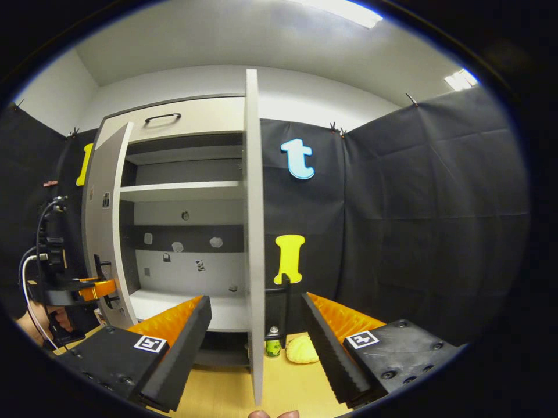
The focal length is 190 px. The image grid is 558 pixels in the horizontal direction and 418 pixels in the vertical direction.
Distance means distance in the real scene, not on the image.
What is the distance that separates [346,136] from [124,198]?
1.224 meters

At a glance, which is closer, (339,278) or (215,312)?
(215,312)

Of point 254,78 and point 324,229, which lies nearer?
point 254,78

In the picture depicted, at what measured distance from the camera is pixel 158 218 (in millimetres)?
602

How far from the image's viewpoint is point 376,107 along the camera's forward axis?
4.226 ft

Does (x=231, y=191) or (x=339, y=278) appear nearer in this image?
(x=231, y=191)

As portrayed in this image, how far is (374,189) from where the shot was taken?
86.1 cm

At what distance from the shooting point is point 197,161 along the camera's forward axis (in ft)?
2.127

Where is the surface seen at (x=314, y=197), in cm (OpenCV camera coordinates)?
(17.6, -6.6, 90.0)

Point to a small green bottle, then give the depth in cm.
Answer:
[273, 346], 41.9 cm

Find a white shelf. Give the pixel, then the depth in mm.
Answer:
(181,187), 405 mm

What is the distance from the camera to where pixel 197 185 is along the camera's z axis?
420 millimetres

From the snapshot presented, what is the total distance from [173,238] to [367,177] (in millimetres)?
972

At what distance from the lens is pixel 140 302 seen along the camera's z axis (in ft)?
1.442

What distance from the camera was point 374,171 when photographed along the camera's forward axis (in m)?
0.856

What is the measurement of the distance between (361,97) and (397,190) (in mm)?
1169

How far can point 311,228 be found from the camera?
2.857 ft

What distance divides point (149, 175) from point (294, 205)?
65.2 centimetres

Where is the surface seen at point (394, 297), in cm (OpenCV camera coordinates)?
(55.0, 44.2, 63.7)
